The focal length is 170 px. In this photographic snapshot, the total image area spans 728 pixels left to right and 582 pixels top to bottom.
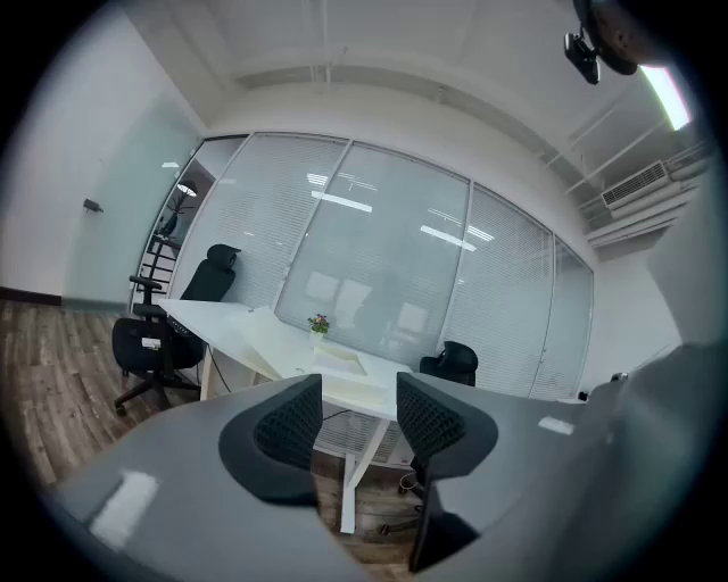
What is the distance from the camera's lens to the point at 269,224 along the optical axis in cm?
112.9

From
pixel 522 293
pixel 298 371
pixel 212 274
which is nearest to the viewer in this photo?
pixel 298 371

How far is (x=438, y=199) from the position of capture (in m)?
1.17

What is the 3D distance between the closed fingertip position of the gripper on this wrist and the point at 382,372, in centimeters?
75.3

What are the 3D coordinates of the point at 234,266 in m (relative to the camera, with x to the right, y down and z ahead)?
(-0.945, -0.168, 1.084)

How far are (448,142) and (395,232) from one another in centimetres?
118.2

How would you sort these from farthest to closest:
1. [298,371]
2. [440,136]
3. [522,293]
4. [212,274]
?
[440,136] > [522,293] > [212,274] > [298,371]

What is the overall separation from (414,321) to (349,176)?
1.17 metres

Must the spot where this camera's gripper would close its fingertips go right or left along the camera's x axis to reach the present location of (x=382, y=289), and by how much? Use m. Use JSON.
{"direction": "right", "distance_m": 0.117}

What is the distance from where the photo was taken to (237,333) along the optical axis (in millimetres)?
568

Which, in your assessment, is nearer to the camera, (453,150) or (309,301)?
(309,301)

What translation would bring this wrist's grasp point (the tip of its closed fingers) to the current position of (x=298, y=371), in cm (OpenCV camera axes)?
(-20.5, 19.7, 36.5)

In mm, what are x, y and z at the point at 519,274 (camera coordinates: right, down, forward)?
(1277, -122, 1112)

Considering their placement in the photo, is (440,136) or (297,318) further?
(440,136)

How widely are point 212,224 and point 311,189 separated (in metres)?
0.91

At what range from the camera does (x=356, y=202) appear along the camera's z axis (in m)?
1.15

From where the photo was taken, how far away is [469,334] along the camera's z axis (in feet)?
3.42

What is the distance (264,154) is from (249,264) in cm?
110.9

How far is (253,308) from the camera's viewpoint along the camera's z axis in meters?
1.05

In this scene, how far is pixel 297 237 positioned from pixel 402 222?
0.74 meters

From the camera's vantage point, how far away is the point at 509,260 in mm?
1127

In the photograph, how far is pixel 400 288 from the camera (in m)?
1.09

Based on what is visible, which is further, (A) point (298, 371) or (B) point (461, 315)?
(B) point (461, 315)

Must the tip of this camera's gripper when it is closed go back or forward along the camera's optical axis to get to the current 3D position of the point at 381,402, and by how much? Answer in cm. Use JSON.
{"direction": "forward", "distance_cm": 36.0}

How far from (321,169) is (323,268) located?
84.7 centimetres

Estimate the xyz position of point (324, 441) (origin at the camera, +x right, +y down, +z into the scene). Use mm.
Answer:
(-267, 1065, 944)

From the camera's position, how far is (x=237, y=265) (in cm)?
108.6
